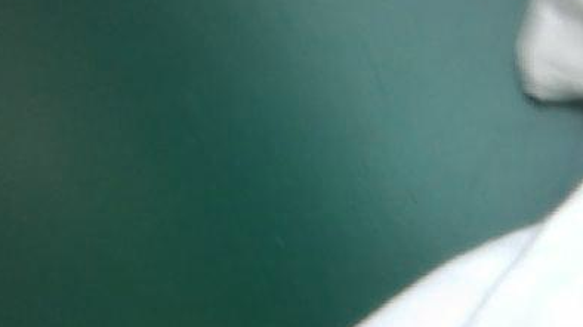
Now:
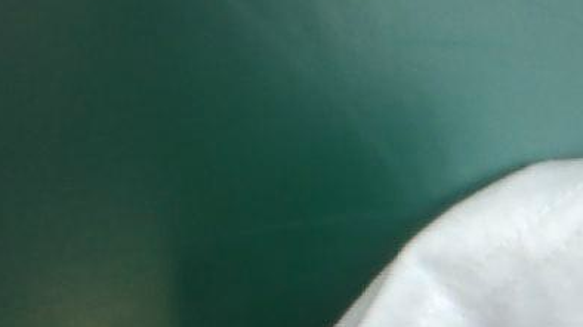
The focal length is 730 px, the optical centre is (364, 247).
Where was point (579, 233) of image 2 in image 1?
out of view
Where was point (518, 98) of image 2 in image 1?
out of view
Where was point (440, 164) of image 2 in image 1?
out of view
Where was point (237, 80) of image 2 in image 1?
out of view
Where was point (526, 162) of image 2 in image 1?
out of view
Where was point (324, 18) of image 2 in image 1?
out of view
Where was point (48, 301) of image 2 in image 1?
out of view
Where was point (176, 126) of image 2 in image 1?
out of view
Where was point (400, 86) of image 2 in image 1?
out of view
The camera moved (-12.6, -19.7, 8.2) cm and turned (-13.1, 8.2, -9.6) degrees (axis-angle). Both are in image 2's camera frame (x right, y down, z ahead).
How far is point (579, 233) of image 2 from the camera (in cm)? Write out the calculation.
Same point in image 1: out of view, so can't triangulate
Depth by eye ≈ 14.3 cm
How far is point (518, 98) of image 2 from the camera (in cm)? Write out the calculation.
Same point in image 1: out of view, so can't triangulate
Depth by eye ≈ 14.5 cm
